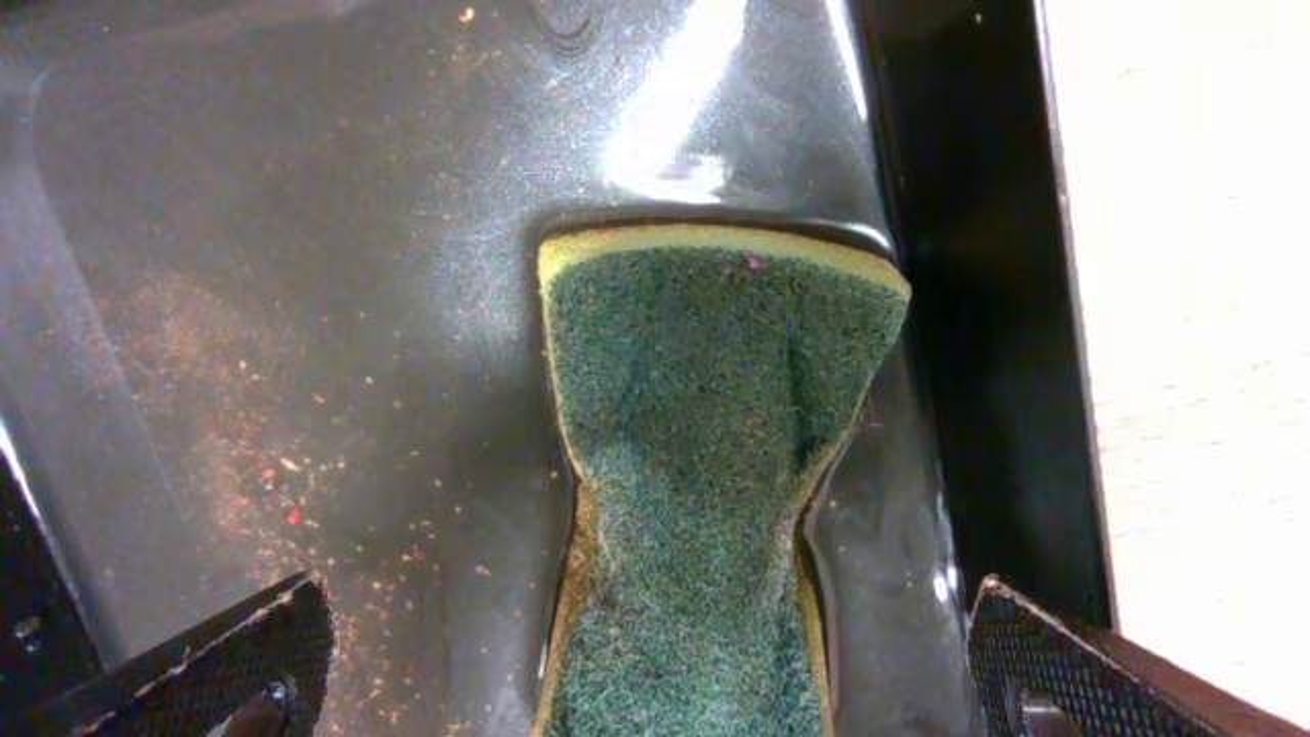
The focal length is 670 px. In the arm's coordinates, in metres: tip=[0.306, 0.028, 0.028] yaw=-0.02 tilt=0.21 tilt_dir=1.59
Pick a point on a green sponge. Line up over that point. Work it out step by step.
Green sponge: pixel (707, 453)
Going straight down, the gripper lands at: (649, 561)
Gap right in the image ≈ 0.009 m
Gap up in the image ≈ 0.017 m
Image right, in the arm's axes = (cos(yaw), sin(yaw)) = (cos(-0.02), sin(-0.02)) = (1.000, -0.020)
Image up, in the arm's axes = (-sin(yaw), cos(yaw)) = (0.020, 1.000)
Move = gap right × image right + gap up × image up = 0.009 × (1.000, -0.020) + 0.017 × (0.020, 1.000) = (0.009, 0.017) m
New position = tip + move = (0.306, 0.028) + (0.009, 0.017) = (0.315, 0.045) m
Distance to move = √(0.009² + 0.017²) = 0.019 m
Already lined up (within 0.02 m)? 0.019 < 0.02, so yes
